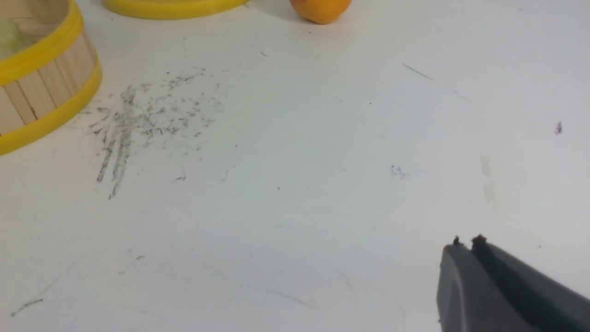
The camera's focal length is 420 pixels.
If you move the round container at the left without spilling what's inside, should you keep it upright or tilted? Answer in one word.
Upright
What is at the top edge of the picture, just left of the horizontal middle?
It's a rounded, bright orange object that is partly cut off by the edge of the picture.
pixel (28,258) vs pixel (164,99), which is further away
Farther: pixel (164,99)
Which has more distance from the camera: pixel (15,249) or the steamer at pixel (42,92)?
The steamer at pixel (42,92) is the more distant one.
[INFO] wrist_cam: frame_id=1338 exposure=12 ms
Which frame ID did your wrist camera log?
Frame ID 1338
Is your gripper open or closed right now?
Your gripper looks closed, with its fingertips close together.
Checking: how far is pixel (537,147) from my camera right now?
Roughly 33.0 centimetres from the viewpoint.
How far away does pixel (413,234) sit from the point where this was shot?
Close to 26.8 centimetres.
